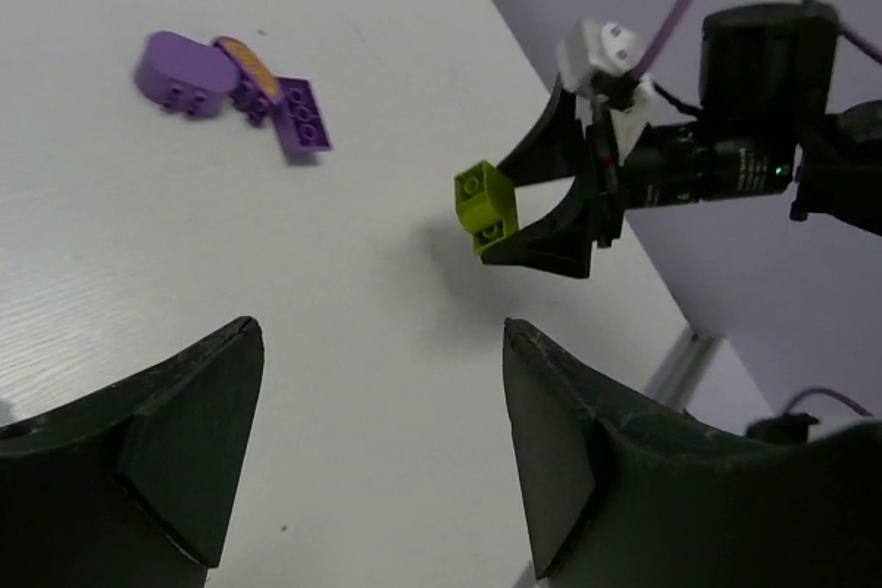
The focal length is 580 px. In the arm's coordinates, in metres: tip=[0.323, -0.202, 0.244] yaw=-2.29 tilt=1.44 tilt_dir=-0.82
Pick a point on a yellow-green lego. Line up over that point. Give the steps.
Yellow-green lego: pixel (485, 194)
Where the gripper would land: (141, 468)
Error right in the picture ≈ 0.181 m
Error up in the picture ≈ 0.206 m
Picture right, in the arm's axes = (cos(yaw), sin(yaw)) = (cos(-2.29), sin(-2.29)) = (-0.659, -0.752)
Picture up, in the arm's axes = (-sin(yaw), cos(yaw)) = (0.752, -0.659)
Move = error right · picture right + error up · picture up = 0.181 · (-0.659, -0.752) + 0.206 · (0.752, -0.659) = (0.036, -0.272) m
Target = tip + move = (0.323, -0.202) + (0.036, -0.272) = (0.359, -0.474) m
Distance to move = √(0.036² + (-0.272)²) = 0.274 m
Lined up to begin with (within 0.02 m)? 0.274 ≥ 0.02, so no
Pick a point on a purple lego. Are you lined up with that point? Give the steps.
Purple lego: pixel (184, 75)
Where the gripper would land: (141, 468)
Error right in the picture ≈ -0.037 m (as if seen from straight overhead; perspective puts the point's pixel right of the landing spot)
Error up in the picture ≈ 0.241 m
Picture right, in the arm's axes = (cos(yaw), sin(yaw)) = (cos(-2.29), sin(-2.29)) = (-0.659, -0.752)
Picture up, in the arm's axes = (-sin(yaw), cos(yaw)) = (0.752, -0.659)
Move = error right · picture right + error up · picture up = -0.037 · (-0.659, -0.752) + 0.241 · (0.752, -0.659) = (0.206, -0.131) m
Target = tip + move = (0.323, -0.202) + (0.206, -0.131) = (0.529, -0.333) m
Distance to move = √(0.206² + (-0.131)²) = 0.244 m
Lined up (within 0.02 m)? 0.244 ≥ 0.02, so no
